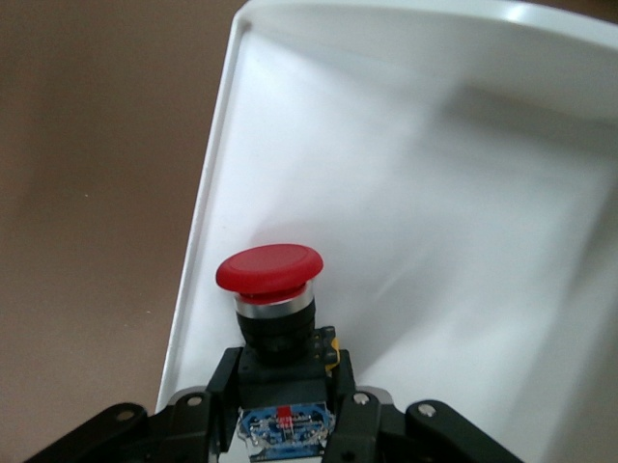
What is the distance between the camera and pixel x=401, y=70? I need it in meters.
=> About 0.141 meters.
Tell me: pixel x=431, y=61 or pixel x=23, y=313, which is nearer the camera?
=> Pixel x=431, y=61.
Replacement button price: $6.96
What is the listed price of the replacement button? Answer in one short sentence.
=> The replacement button is listed at $6.96.
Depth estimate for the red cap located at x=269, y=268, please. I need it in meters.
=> About 0.131 meters.
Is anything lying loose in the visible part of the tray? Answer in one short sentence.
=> No, the visible part of the tray looks empty.
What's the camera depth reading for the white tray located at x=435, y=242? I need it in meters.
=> About 0.156 meters.
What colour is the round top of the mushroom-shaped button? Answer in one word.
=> Red
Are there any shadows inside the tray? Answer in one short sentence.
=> Yes, there are soft grey shadows inside the tray.
